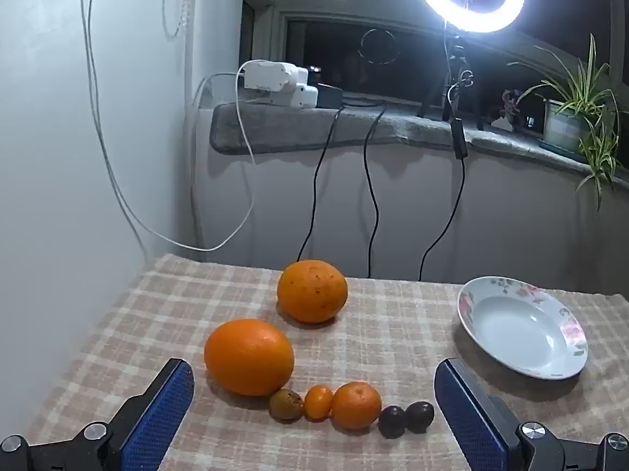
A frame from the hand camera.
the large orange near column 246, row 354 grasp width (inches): 3
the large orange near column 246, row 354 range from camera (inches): 9
